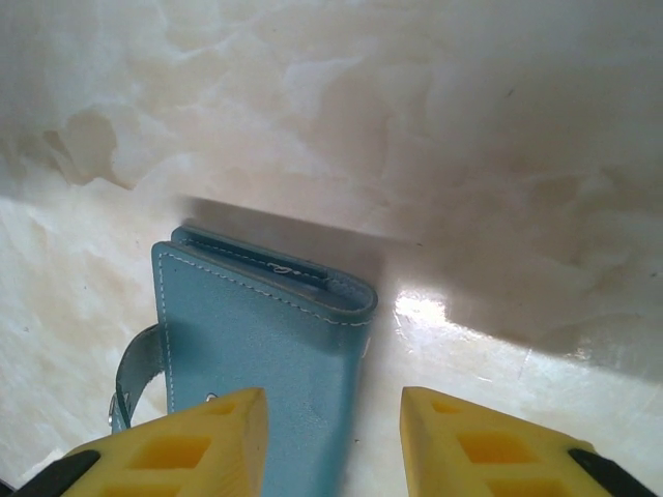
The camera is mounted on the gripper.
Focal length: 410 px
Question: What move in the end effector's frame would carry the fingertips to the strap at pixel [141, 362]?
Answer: 0.068 m left, 0.025 m down and 0.044 m forward.

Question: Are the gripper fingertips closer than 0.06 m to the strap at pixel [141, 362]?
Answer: No.

